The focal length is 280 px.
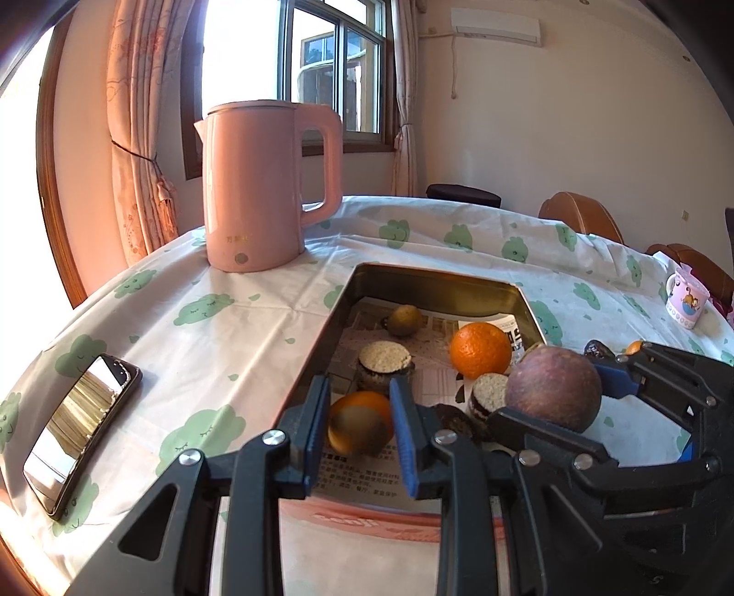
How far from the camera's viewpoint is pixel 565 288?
32.1 centimetres

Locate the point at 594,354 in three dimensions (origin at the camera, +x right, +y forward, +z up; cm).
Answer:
(21.0, 18.3, -3.6)

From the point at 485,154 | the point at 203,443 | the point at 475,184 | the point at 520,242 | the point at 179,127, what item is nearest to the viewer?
the point at 203,443

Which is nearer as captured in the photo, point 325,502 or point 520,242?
point 325,502

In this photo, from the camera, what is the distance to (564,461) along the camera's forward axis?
0.067m

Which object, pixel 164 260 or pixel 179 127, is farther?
pixel 179 127

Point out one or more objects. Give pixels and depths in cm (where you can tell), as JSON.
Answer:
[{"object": "yellow-green fruit", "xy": [405, 320], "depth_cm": 21.9}, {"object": "pink kettle", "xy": [271, 184], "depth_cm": 29.8}, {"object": "phone", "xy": [80, 429]}, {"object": "large round brown-purple fruit", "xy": [554, 388], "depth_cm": 9.1}, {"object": "mug", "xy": [686, 298]}, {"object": "small blurred yellowish fruit", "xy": [357, 430], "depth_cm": 13.2}]

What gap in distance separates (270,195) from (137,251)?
669 millimetres

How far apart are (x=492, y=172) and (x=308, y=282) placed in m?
2.477

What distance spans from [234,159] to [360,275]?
20.2cm

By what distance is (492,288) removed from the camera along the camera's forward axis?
23.1cm

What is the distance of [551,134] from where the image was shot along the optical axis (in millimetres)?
1593

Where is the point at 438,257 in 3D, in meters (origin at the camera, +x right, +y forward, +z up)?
(0.107, 0.363, 0.076)

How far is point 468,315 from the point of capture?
0.835 feet

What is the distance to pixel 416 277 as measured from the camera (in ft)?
0.801

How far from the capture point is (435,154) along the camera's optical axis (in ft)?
7.292

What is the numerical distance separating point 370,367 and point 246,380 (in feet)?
0.307

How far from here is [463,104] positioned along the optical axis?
183.5 centimetres
